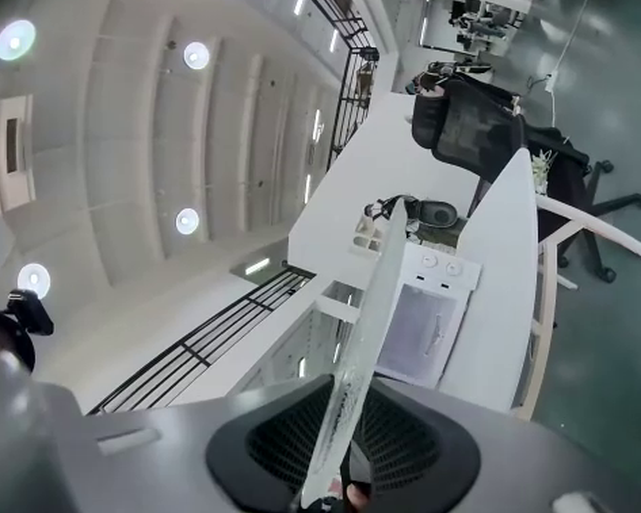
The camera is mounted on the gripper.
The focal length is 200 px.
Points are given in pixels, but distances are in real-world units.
Checking: how far is point column 239, row 371 from point column 381, row 432? Use a full sentence.
Going straight from point column 239, row 371 to point column 381, row 432 covers 3.08 m.

Tell me the distance between point column 222, row 184 and point column 411, row 394. Use a full sentence.
Point column 222, row 184 and point column 411, row 394 are 5.89 m apart.

When you look at this photo, can you tell me which of the two, point column 222, row 184 or point column 411, row 394, is positioned farther away from the camera that took it? Use a full sentence.
As for point column 222, row 184 and point column 411, row 394, the farther away is point column 222, row 184.

